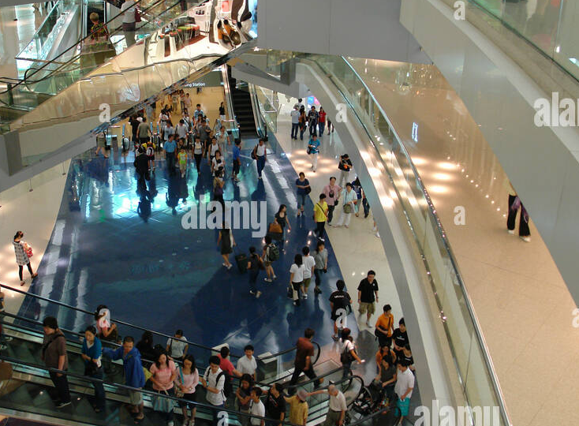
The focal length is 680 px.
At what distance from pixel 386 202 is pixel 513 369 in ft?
11.9

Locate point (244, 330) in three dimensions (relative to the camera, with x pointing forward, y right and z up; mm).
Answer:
(12989, -881, -2268)

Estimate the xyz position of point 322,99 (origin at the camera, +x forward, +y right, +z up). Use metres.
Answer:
(14.51, 0.66, 2.36)

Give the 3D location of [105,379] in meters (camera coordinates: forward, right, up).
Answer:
(8.44, -2.37, -2.14)

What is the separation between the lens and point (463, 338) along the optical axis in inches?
219

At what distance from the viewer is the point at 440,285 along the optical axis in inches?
267

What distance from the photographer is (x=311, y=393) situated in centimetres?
1031

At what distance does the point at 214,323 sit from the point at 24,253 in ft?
14.8

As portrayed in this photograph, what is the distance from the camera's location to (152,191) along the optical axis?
752 inches

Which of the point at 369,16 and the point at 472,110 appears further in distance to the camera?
the point at 369,16

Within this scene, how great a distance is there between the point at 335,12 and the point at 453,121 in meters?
4.60

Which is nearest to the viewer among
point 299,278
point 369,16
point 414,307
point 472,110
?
point 472,110

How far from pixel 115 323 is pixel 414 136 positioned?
644 cm

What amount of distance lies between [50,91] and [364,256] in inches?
294

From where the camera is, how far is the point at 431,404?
6.16 metres

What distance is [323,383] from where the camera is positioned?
10.7 metres

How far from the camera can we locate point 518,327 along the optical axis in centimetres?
724

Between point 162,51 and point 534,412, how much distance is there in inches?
383

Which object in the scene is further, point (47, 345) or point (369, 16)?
point (369, 16)

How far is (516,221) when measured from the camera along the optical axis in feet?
32.1

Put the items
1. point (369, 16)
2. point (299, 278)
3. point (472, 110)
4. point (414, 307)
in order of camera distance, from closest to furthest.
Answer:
point (472, 110), point (414, 307), point (369, 16), point (299, 278)

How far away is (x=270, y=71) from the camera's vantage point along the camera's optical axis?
1696 centimetres

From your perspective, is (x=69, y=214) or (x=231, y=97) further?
(x=231, y=97)
